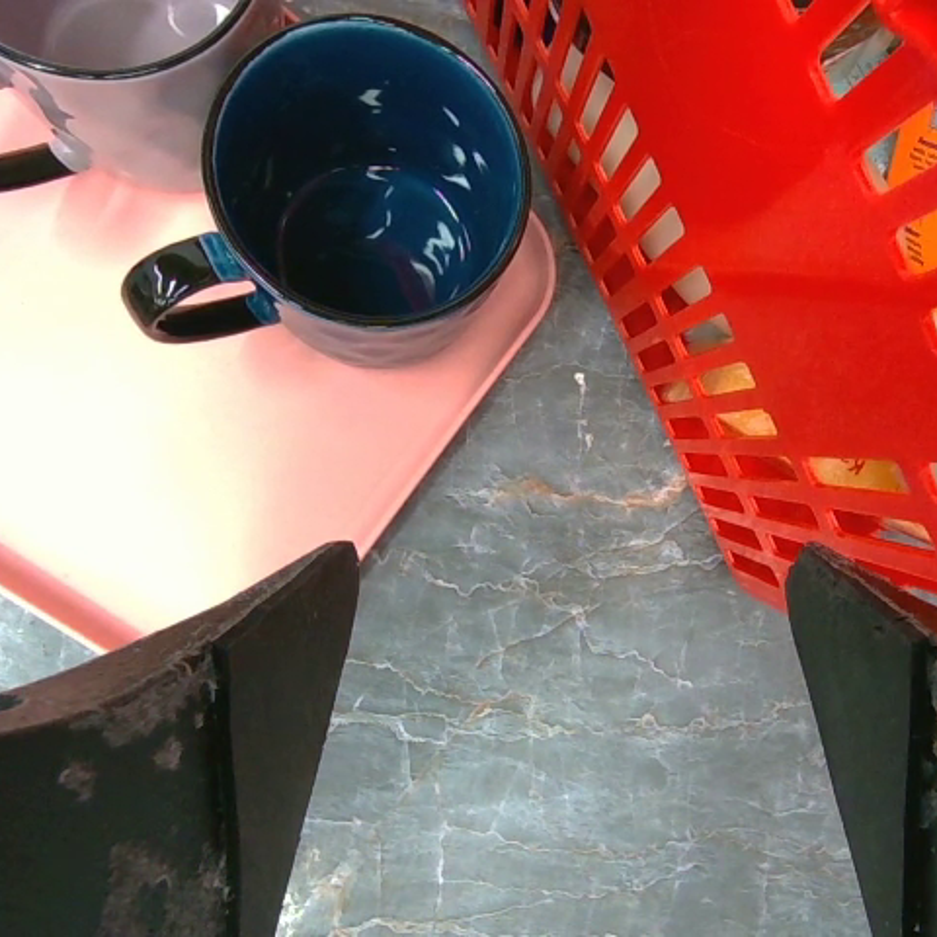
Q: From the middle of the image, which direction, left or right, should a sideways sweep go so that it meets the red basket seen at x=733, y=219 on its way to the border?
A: Right
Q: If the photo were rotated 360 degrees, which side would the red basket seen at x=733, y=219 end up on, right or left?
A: Right
